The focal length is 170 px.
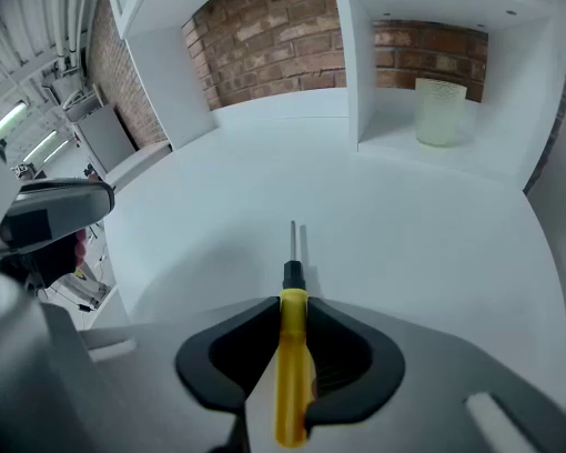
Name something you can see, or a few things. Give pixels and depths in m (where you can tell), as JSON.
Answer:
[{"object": "pale cup", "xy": [440, 110]}, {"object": "screwdriver", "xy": [293, 352], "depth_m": 0.091}]

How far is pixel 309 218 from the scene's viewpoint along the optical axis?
173 mm

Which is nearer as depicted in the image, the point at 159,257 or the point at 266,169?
the point at 159,257

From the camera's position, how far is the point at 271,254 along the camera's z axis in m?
0.155

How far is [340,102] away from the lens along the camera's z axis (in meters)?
0.377

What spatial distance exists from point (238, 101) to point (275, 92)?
21.6 cm

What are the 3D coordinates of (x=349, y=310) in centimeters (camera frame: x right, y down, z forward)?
(4.7, 6.1, 10.9)

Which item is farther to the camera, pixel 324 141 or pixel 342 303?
pixel 324 141

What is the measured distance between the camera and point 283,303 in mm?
108

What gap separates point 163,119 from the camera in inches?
20.42

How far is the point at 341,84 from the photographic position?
15.67 inches

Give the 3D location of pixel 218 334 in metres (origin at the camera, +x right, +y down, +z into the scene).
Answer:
(-0.028, 0.045, 0.062)

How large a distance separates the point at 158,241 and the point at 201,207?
3.22 inches

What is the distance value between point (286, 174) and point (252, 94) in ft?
1.943

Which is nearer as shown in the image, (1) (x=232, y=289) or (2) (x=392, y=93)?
(1) (x=232, y=289)

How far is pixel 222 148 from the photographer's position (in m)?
0.425

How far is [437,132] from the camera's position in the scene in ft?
0.559

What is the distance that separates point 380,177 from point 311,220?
0.112m
